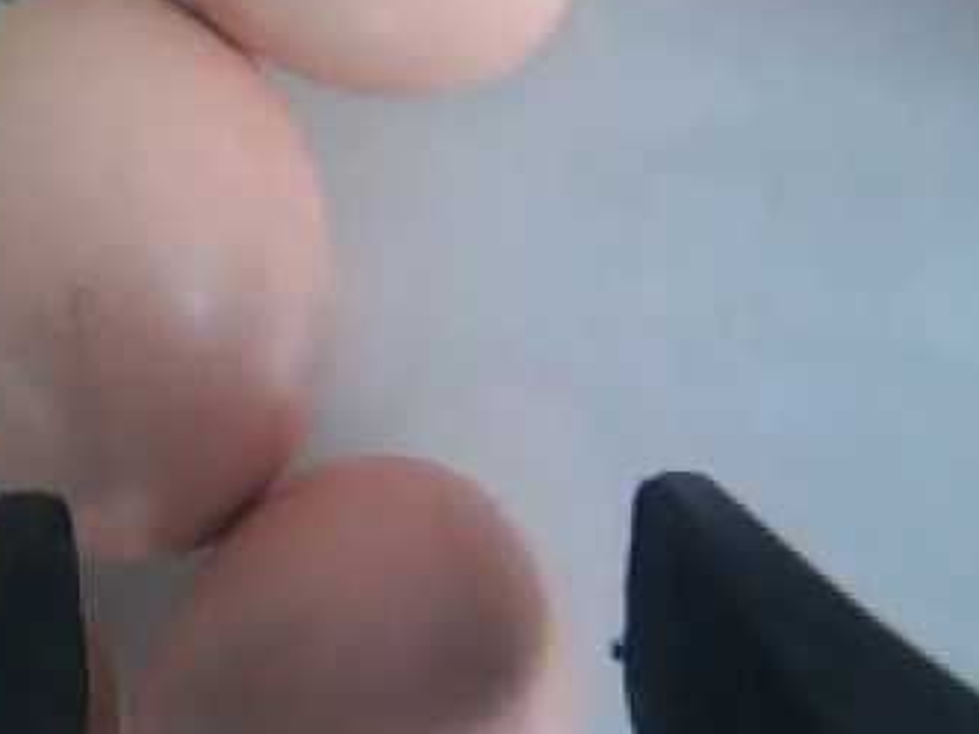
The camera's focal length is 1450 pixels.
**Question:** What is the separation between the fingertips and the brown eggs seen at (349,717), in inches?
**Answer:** About 0.5 in from the brown eggs seen at (349,717).

